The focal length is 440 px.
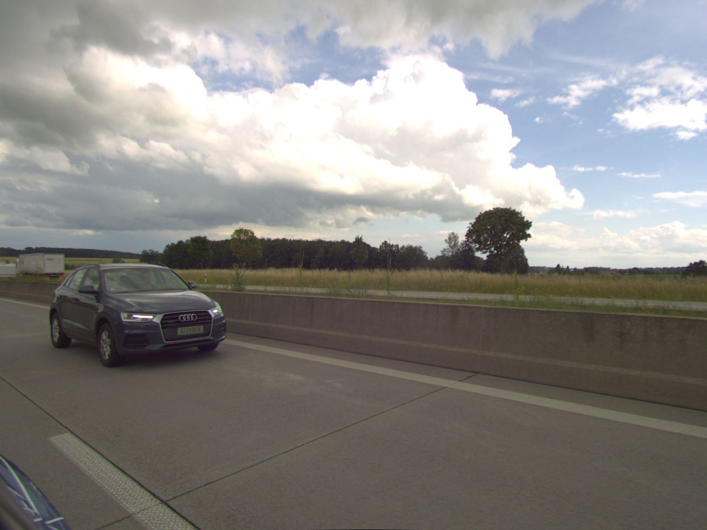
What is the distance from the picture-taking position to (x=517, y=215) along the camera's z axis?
122 feet

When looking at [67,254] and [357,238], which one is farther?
[67,254]

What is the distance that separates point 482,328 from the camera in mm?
6088

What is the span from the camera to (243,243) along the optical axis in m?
65.6

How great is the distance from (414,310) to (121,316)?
6346 mm

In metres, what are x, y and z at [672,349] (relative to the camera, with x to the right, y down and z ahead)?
(3.42, 0.87, 4.61)

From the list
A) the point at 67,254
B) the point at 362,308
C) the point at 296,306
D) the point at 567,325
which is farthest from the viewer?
the point at 67,254

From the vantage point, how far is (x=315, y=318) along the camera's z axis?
8.41 meters

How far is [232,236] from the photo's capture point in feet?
213

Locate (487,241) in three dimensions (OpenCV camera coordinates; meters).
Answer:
(11.62, -1.97, 37.84)

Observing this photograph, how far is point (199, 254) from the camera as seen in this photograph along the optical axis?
7379cm

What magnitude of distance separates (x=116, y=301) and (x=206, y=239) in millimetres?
68923

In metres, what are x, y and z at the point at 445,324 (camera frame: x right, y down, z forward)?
(1.37, 0.86, 6.55)

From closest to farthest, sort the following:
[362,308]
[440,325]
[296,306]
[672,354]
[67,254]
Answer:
[672,354] < [440,325] < [362,308] < [296,306] < [67,254]

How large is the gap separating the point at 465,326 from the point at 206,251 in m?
73.0

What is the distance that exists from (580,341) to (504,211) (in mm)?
34611

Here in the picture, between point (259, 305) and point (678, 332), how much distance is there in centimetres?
753

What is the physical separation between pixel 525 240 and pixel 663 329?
3418 cm

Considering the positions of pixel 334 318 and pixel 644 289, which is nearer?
pixel 334 318

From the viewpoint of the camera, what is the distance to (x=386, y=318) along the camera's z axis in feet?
23.8

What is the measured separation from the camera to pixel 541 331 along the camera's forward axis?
5.54 meters

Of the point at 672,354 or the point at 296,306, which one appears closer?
the point at 672,354

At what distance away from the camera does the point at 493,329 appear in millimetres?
5976
